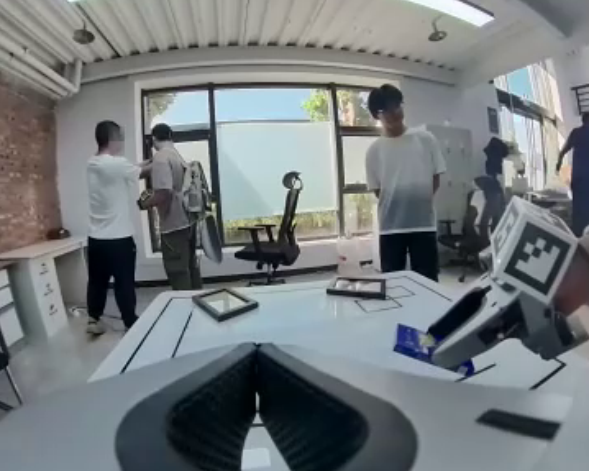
Between the point at x=440, y=322 and the point at x=76, y=263, the greater distance from the camera belongs to the point at x=76, y=263.
The picture puts the point at x=115, y=10 at a depth of 1.40 m.
Of the two, the point at x=315, y=189 and the point at x=182, y=219, the farther is the point at x=315, y=189.
Relative to the camera, the point at x=30, y=201 sits at a depth of 1.75 m.
The depth of the point at x=240, y=104 is 3.02 m.
